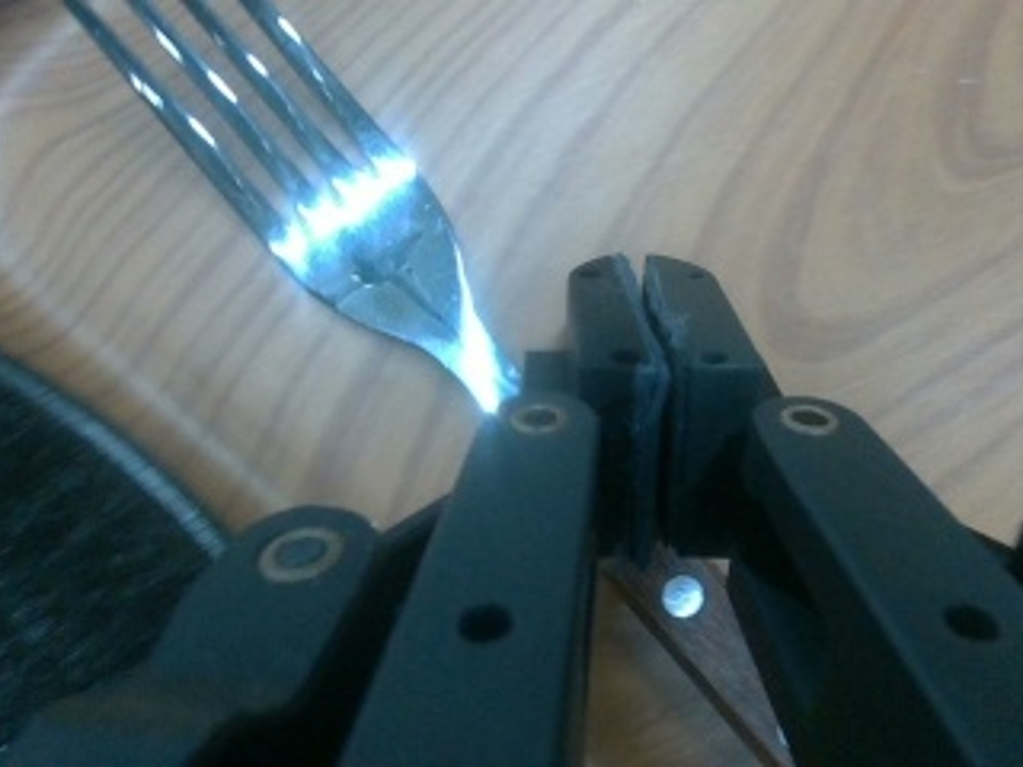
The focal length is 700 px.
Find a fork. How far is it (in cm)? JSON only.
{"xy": [372, 254], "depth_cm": 10.5}
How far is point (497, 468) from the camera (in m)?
0.071
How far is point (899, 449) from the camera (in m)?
0.117
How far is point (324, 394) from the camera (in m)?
0.104
